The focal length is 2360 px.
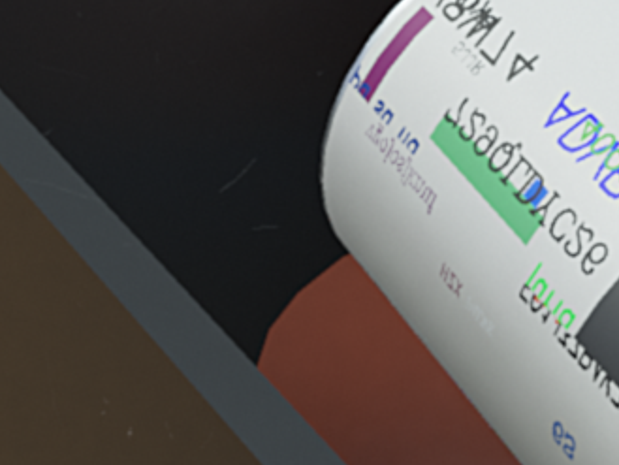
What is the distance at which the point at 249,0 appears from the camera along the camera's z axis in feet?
1.673

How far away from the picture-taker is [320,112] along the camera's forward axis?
0.533m

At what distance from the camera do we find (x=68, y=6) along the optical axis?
19.22 inches

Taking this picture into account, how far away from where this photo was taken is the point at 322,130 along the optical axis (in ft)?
1.759

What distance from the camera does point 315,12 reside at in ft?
1.706

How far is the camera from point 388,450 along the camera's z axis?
0.398 metres

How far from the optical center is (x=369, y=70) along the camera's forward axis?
0.326 meters

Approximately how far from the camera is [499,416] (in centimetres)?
31.2
